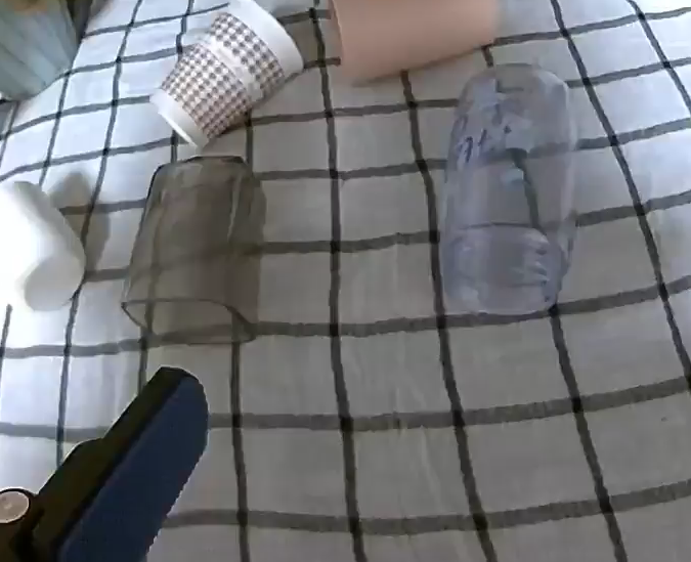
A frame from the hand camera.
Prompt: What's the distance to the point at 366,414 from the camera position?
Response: approx. 31.4 cm

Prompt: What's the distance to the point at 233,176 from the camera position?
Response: approx. 34.3 cm

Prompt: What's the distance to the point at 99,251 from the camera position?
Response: approx. 40.7 cm

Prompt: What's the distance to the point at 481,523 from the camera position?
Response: approx. 27.5 cm

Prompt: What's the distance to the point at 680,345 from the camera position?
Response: approx. 28.6 cm

